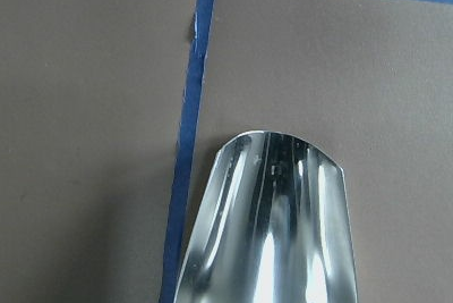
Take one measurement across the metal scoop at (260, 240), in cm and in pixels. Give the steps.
True size ≈ 9.1 cm
Edges: (190, 240), (350, 240)
Size in the image = 350 - 190 = 160 px
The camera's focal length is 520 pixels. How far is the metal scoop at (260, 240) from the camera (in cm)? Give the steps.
Distance = focal length × true size / size in the image = 520 × 9.1 / 160 = 29.6 cm
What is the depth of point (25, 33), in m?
0.31
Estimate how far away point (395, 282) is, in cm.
30.8
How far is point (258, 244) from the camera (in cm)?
29.1
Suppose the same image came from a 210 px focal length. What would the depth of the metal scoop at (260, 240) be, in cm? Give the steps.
Distance = focal length × true size / size in the image = 210 × 9.1 / 160 = 11.9 cm
